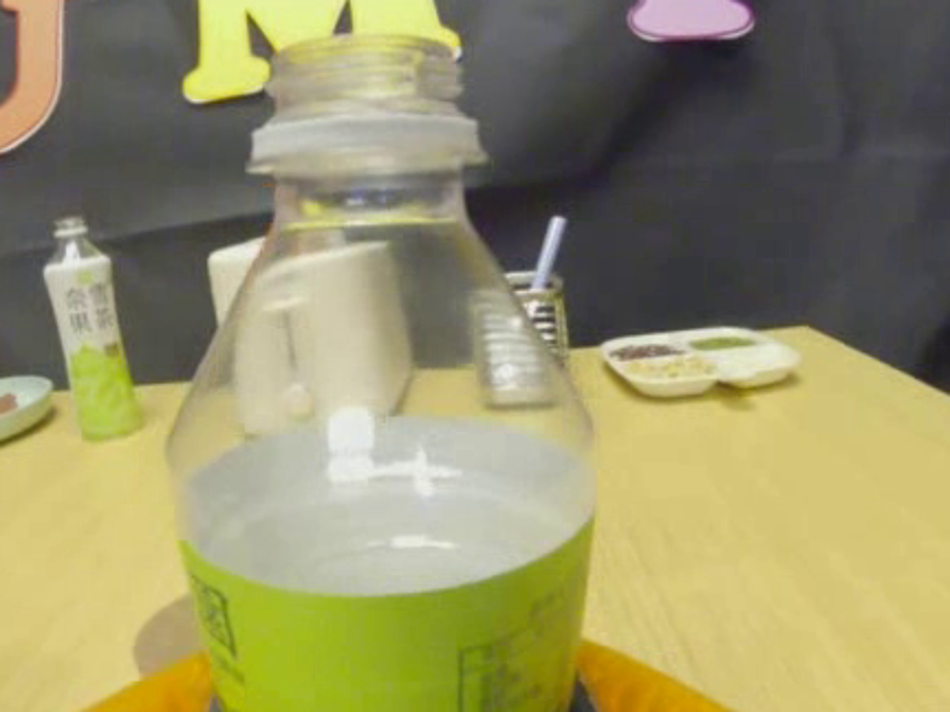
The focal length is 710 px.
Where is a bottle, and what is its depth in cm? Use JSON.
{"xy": [380, 486], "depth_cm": 8.8}
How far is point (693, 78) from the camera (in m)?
0.697
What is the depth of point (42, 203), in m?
0.810
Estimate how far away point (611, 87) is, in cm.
71.4
